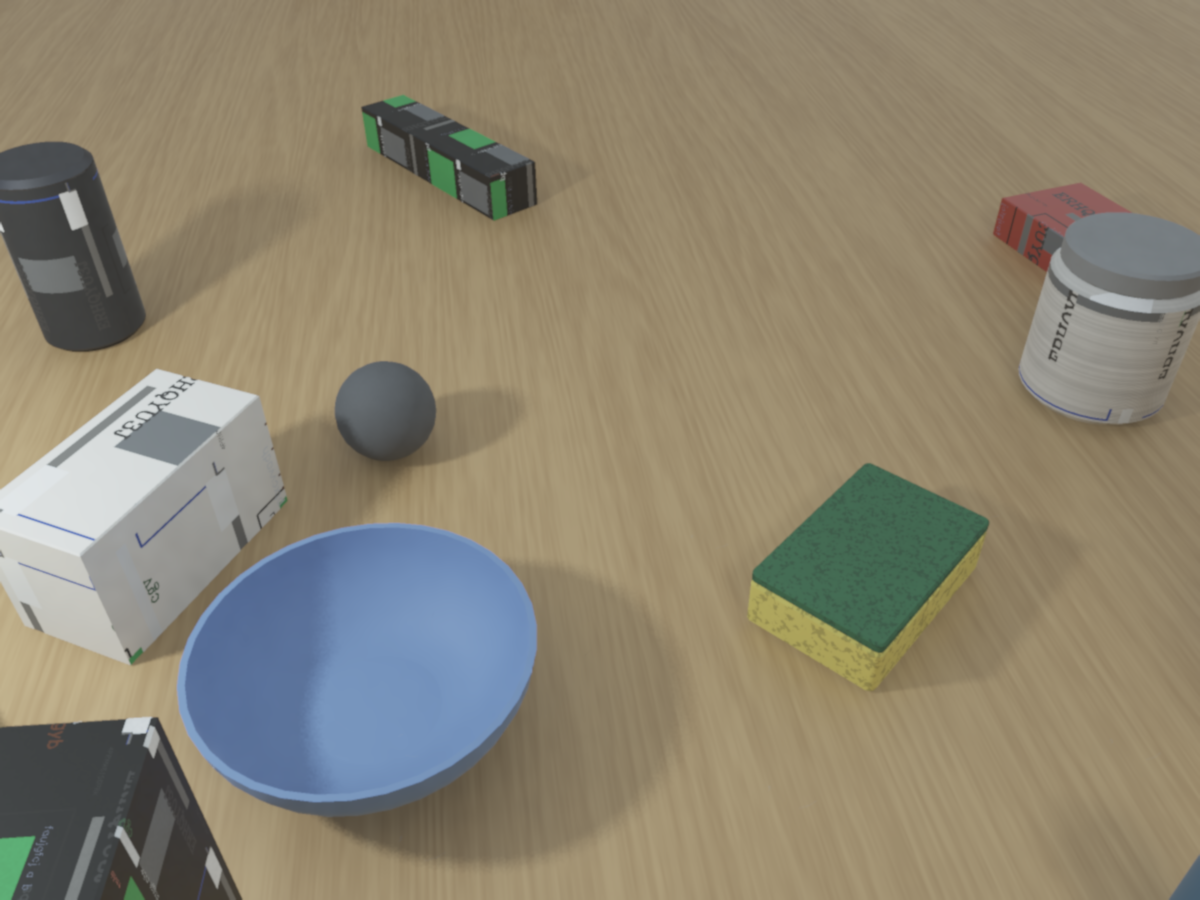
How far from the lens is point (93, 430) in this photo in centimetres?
50.2

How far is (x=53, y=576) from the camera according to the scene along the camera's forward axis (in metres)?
0.457

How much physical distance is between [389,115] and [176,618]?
0.548 metres

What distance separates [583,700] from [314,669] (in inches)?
4.91

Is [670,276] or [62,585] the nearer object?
[62,585]

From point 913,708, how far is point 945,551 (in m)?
0.077

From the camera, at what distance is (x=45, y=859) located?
203 millimetres

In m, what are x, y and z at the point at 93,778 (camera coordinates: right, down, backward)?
(-0.107, 0.069, -0.217)

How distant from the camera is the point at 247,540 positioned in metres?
0.543

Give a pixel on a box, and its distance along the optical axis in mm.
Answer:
[451,156], 835 mm

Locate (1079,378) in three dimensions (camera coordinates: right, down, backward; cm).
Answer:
(27.8, -4.1, -59.7)

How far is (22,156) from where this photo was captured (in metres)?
0.637

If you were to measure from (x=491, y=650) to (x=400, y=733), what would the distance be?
0.053 metres

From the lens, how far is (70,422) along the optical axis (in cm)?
62.8

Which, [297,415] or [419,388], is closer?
[419,388]

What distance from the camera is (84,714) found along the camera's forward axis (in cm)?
46.1

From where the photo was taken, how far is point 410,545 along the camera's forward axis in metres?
0.488

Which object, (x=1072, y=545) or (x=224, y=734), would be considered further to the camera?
(x=1072, y=545)

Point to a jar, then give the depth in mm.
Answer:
(1114, 318), 566 mm
